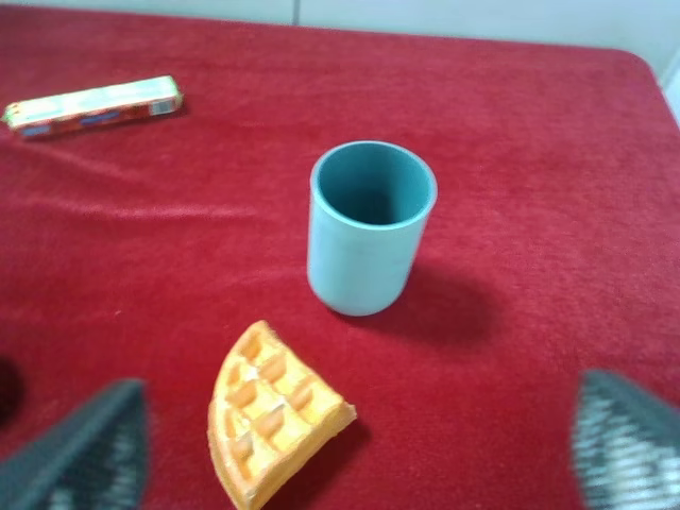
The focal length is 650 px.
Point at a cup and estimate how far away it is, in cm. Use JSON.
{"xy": [374, 190], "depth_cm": 42.5}
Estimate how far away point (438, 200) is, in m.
0.518
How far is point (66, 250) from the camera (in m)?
0.455
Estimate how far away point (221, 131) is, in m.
0.544
